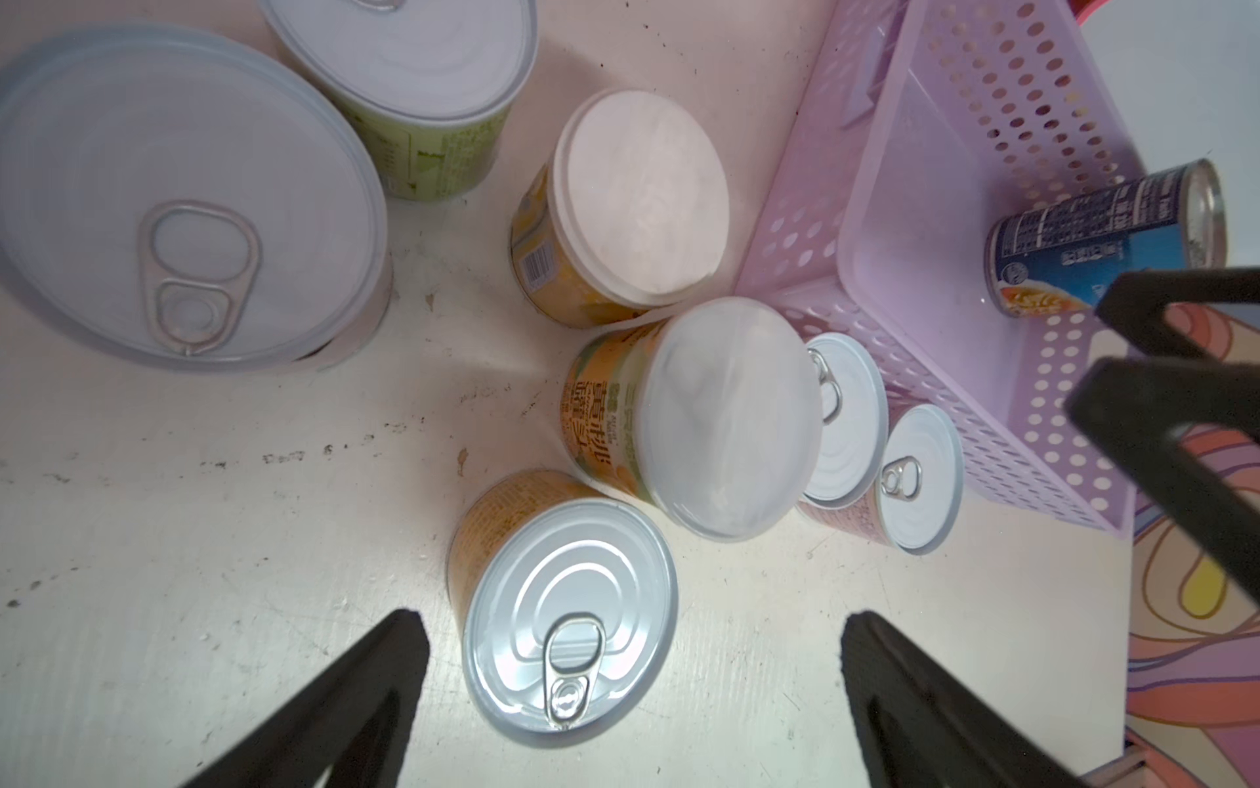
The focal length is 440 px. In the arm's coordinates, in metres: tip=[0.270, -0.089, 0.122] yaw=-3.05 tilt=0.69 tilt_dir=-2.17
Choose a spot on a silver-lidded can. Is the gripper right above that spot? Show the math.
Silver-lidded can: pixel (562, 581)
Where the gripper would land: (555, 563)
Gap right in the picture ≈ 0.002 m
Gap up in the picture ≈ -0.006 m
Picture right, in the arm's axes = (cos(yaw), sin(yaw)) = (cos(-3.05), sin(-3.05)) = (-0.996, -0.091)
Picture up, in the arm's axes = (-sin(yaw), cos(yaw)) = (0.091, -0.996)
Move = gap right · picture right + gap up · picture up = 0.002 · (-0.996, -0.091) + (-0.006) · (0.091, -0.996) = (-0.003, 0.006) m
New position = tip + move = (0.270, -0.089) + (-0.003, 0.006) = (0.267, -0.083) m
Distance to move = √((-0.003)² + 0.006²) = 0.007 m
Lined up (within 0.02 m)? 0.007 < 0.02, so yes
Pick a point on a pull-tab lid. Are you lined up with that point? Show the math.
Pull-tab lid: pixel (435, 61)
Where the gripper would land: (555, 563)
Gap right in the picture ≈ -0.038 m
Gap up in the picture ≈ 0.139 m
Picture right, in the arm's axes = (cos(yaw), sin(yaw)) = (cos(-3.05), sin(-3.05)) = (-0.996, -0.091)
Picture up, in the arm's axes = (-sin(yaw), cos(yaw)) = (0.091, -0.996)
Move = gap right · picture right + gap up · picture up = -0.038 · (-0.996, -0.091) + 0.139 · (0.091, -0.996) = (0.050, -0.135) m
New position = tip + move = (0.270, -0.089) + (0.050, -0.135) = (0.320, -0.224) m
Distance to move = √(0.050² + (-0.135)²) = 0.144 m
Lined up (within 0.02 m)? 0.144 ≥ 0.02, so no
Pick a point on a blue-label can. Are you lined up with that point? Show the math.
Blue-label can: pixel (1060, 250)
Where the gripper would land: (555, 563)
Gap right in the picture ≈ 0.399 m
Gap up in the picture ≈ 0.158 m
Picture right, in the arm's axes = (cos(yaw), sin(yaw)) = (cos(-3.05), sin(-3.05)) = (-0.996, -0.091)
Picture up, in the arm's axes = (-sin(yaw), cos(yaw)) = (0.091, -0.996)
Move = gap right · picture right + gap up · picture up = 0.399 · (-0.996, -0.091) + 0.158 · (0.091, -0.996) = (-0.383, -0.194) m
New position = tip + move = (0.270, -0.089) + (-0.383, -0.194) = (-0.113, -0.283) m
Distance to move = √((-0.383)² + (-0.194)²) = 0.429 m
Lined up (within 0.02 m)? 0.429 ≥ 0.02, so no
